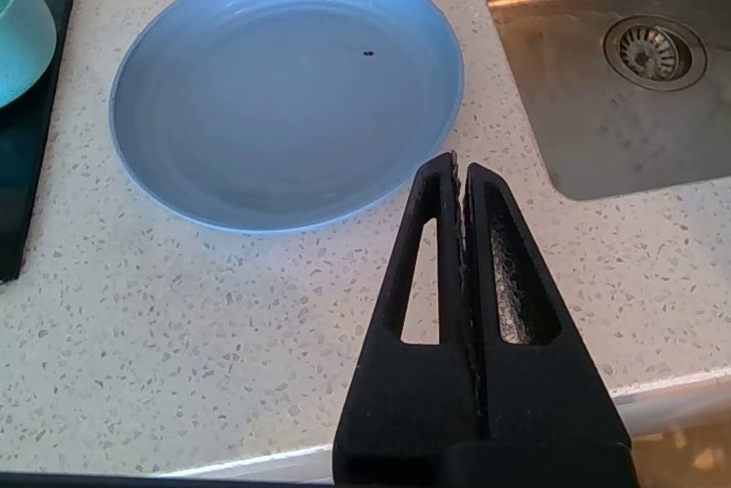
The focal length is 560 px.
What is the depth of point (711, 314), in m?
0.27
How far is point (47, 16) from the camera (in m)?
0.34
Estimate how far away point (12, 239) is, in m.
0.30
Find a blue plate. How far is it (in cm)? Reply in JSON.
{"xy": [286, 90], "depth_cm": 34.6}
